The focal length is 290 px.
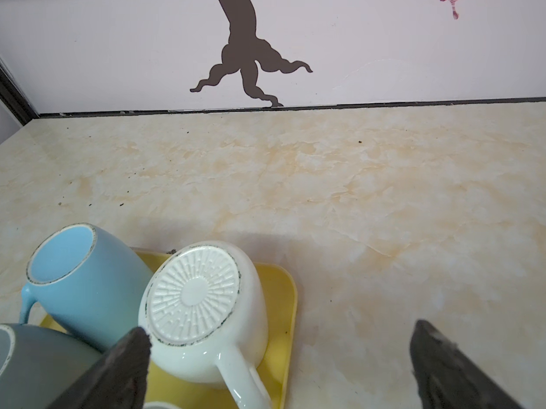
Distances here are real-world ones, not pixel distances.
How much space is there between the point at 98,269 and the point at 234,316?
13.0cm

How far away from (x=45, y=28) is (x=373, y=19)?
638 mm

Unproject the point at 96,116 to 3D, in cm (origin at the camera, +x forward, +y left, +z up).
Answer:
(66.4, 40.5, 19.2)

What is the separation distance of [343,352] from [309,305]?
0.159 ft

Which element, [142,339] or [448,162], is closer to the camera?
[142,339]

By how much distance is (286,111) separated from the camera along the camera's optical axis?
52.7 centimetres

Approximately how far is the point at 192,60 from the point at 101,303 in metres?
0.447

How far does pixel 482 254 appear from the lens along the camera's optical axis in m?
0.298

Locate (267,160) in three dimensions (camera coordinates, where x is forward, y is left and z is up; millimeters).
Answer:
(448, 8, 66)

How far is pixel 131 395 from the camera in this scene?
9.0cm

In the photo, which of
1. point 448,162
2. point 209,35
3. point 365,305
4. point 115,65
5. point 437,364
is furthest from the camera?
point 115,65

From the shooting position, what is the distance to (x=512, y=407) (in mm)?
64

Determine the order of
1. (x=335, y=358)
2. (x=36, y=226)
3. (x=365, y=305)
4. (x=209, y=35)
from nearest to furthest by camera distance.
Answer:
(x=335, y=358) < (x=365, y=305) < (x=36, y=226) < (x=209, y=35)

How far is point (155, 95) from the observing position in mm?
623

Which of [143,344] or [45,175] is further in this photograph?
[45,175]

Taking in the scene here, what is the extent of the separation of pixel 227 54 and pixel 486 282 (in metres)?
0.507

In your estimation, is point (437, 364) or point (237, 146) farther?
point (237, 146)

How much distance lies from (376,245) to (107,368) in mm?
291

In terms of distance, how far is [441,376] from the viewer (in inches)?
3.24

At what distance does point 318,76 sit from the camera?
0.520 meters

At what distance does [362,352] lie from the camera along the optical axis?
267 millimetres

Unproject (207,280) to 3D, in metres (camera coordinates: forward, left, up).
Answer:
(0.233, 0.050, -0.053)

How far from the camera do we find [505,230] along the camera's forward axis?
1.016 ft
